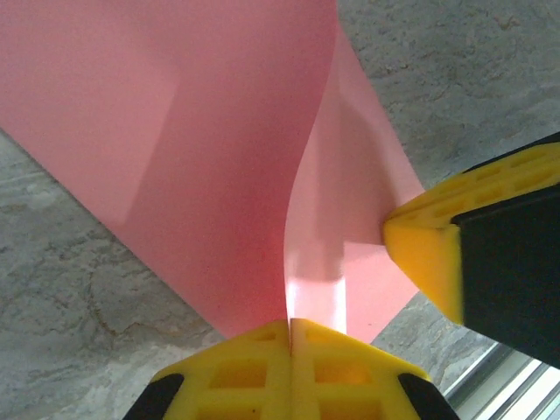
**Tell me the sideways offset of the pink paper at (170,111) relative to the end effector. (in cm) Roughly is fine.**
Should be 3 centimetres left.

**In image space from the wrist cam, does the gripper go up or down toward the pink paper at (170,111)?**
The gripper should go up.

**How far in front of the tool tip does the pink paper at (170,111) sit along the gripper's pointing direction, ignoring sideways offset, in cm? Roughly is fine.**
Roughly 3 centimetres.

